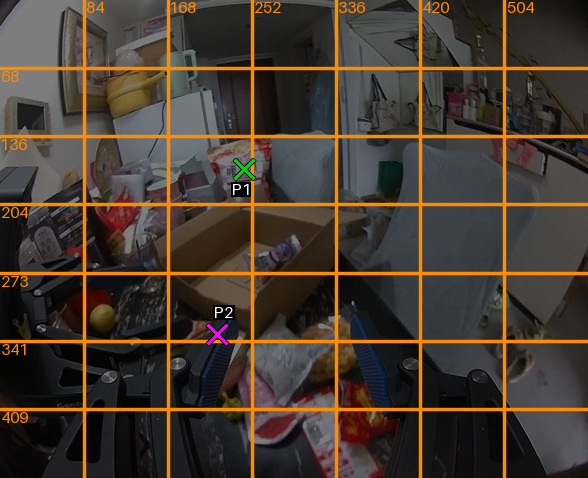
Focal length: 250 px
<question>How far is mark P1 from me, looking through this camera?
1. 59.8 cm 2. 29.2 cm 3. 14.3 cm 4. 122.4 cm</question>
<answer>1.</answer>
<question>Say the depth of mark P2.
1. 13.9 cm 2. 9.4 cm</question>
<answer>2.</answer>
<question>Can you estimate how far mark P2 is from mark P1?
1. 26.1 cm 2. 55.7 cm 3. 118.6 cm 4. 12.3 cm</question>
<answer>2.</answer>
